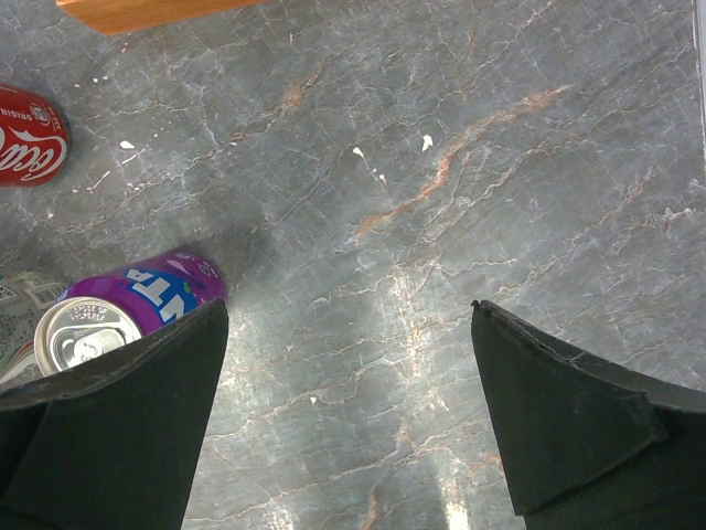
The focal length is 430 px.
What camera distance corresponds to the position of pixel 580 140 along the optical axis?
0.959ft

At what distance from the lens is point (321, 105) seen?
0.955ft

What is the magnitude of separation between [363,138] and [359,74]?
1.64 inches

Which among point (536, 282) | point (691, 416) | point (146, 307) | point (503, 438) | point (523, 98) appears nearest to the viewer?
point (691, 416)

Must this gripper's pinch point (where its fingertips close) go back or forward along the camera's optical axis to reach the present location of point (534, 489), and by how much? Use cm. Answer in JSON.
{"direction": "back", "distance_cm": 5.2}

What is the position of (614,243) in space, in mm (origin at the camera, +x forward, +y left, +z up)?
(304, -187, 16)

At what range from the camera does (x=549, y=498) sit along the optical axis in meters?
0.089

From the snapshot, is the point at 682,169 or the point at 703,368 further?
the point at 703,368

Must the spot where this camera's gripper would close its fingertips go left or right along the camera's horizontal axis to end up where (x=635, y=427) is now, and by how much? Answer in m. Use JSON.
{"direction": "right", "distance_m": 0.042}

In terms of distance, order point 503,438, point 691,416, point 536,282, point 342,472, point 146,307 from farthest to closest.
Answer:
point 342,472, point 536,282, point 146,307, point 503,438, point 691,416

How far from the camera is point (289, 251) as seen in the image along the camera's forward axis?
1.014 ft

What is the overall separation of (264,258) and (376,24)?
175 millimetres

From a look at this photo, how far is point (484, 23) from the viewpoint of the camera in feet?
0.920

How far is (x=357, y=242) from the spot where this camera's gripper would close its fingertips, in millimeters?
161

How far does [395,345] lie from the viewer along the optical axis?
320mm

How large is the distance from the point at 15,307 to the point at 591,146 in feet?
1.264

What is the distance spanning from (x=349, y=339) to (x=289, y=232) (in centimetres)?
9.0

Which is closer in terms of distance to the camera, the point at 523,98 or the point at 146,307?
the point at 146,307

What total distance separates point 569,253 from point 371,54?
7.68 inches

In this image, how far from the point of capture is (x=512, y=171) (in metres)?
0.297

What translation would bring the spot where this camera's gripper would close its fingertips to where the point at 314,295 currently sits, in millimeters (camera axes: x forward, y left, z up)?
(165, 26, -4)

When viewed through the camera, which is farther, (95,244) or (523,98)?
(95,244)

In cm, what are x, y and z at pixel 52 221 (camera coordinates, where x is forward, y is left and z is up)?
(30.8, 21.7, 3.2)

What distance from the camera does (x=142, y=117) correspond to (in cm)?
29.4

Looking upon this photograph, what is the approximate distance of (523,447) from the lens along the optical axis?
0.339 ft

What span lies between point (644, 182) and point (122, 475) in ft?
1.120

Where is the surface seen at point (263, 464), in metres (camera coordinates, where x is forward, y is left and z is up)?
(0.339, 0.071, -0.156)
